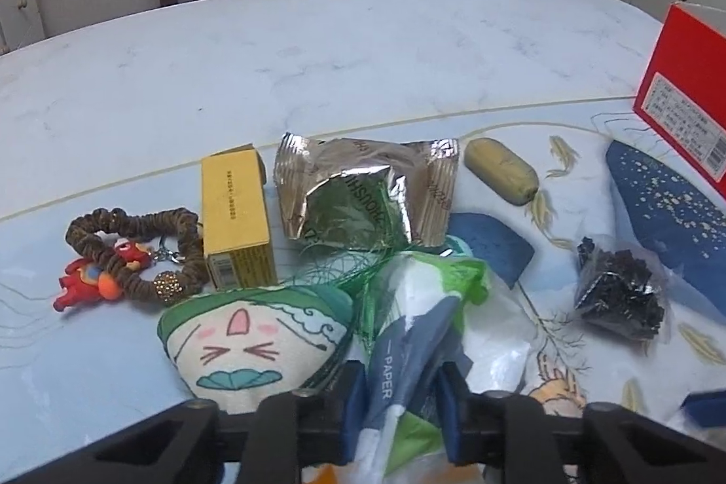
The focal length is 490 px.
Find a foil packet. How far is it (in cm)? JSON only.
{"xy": [347, 194], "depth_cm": 22.1}
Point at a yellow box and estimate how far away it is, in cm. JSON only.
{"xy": [238, 253], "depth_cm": 20.5}
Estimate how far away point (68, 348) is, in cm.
19.1
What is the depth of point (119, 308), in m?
0.210
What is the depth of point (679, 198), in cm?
31.4
